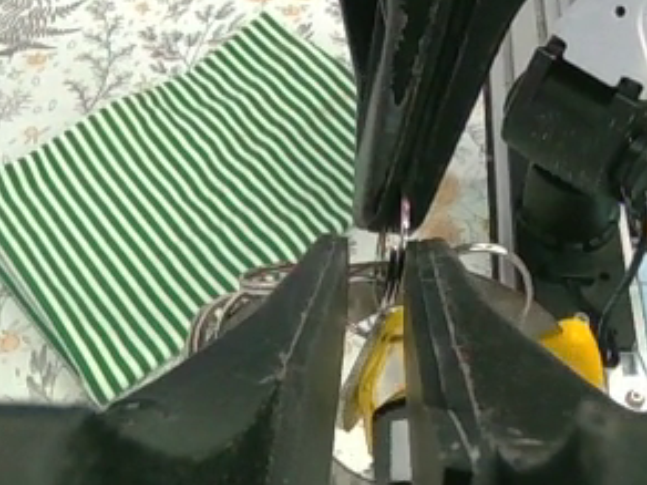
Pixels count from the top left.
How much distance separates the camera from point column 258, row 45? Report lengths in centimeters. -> about 67.5 cm
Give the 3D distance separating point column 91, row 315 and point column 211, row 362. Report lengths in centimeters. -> about 47.1 cm
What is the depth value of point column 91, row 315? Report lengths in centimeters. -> about 54.3 cm
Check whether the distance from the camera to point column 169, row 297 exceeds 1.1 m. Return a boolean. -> false
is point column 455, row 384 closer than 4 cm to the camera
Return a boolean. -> false
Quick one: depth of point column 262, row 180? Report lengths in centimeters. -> about 59.9 cm
